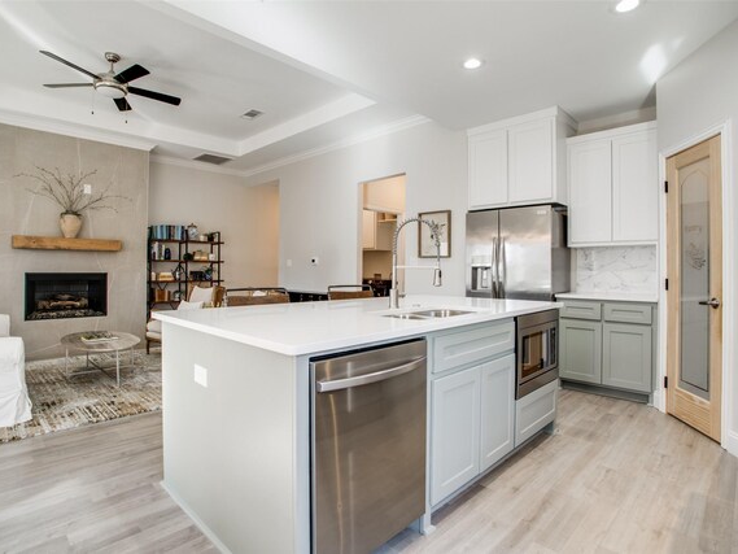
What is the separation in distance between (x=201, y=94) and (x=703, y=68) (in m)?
4.63

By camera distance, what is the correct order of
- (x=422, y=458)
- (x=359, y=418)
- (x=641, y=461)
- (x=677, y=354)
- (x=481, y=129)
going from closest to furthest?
1. (x=359, y=418)
2. (x=422, y=458)
3. (x=641, y=461)
4. (x=677, y=354)
5. (x=481, y=129)

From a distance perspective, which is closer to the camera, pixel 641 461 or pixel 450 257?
pixel 641 461

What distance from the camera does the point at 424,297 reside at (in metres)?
3.25

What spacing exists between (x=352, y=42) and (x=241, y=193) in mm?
5327

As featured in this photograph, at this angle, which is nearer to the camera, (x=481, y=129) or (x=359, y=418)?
(x=359, y=418)

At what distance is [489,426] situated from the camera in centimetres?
213

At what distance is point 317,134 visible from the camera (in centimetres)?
548

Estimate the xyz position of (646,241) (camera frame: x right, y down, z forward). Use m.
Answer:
(2.48, -0.31, 3.67)

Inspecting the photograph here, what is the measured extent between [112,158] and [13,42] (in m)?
2.07

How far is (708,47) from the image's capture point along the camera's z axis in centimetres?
280

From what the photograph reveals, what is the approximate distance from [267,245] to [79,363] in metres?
3.92

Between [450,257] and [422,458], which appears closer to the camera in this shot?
[422,458]

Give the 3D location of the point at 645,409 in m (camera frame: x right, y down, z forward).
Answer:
(2.29, 1.10, 3.41)

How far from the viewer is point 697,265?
2969 mm

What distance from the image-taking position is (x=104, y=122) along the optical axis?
5.36 m

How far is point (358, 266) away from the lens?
19.0 feet

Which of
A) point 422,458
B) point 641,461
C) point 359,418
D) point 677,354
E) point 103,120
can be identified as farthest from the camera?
point 103,120

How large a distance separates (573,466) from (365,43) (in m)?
3.08

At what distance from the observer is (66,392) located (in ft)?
12.1

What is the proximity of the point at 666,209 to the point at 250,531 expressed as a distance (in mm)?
3706

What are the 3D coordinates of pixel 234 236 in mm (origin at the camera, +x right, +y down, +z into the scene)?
(-2510, -750, 7593)

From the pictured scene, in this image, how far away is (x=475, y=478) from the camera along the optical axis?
206 cm
